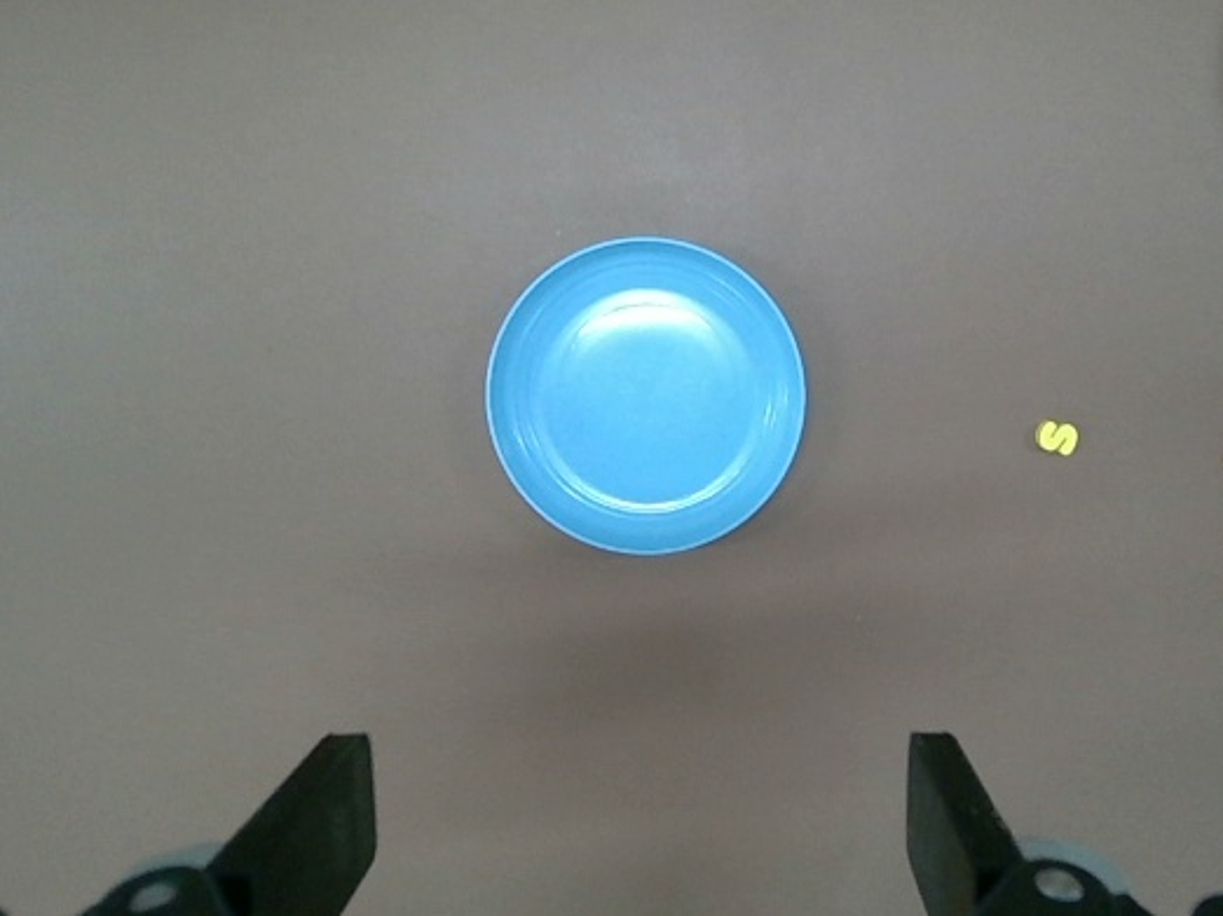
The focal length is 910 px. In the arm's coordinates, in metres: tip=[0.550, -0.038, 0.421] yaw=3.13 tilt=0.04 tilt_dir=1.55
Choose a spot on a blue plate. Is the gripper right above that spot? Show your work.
Blue plate: pixel (643, 383)
Going straight down, the gripper lands at: (685, 425)
Gap right in the picture ≈ -0.027 m
Gap up in the picture ≈ 0.028 m
Picture right, in the arm's axes = (cos(yaw), sin(yaw)) = (cos(3.13), sin(3.13)) = (-1.000, 0.012)
Picture up, in the arm's axes = (-sin(yaw), cos(yaw)) = (-0.012, -1.000)
Move = gap right × picture right + gap up × picture up = -0.027 × (-1.000, 0.012) + 0.028 × (-0.012, -1.000) = (0.027, -0.028) m
Target = tip + move = (0.550, -0.038) + (0.027, -0.028) = (0.577, -0.066) m
Distance to move = √(0.027² + (-0.028)²) = 0.039 m
Lined up (within 0.02 m)? 0.039 ≥ 0.02, so no
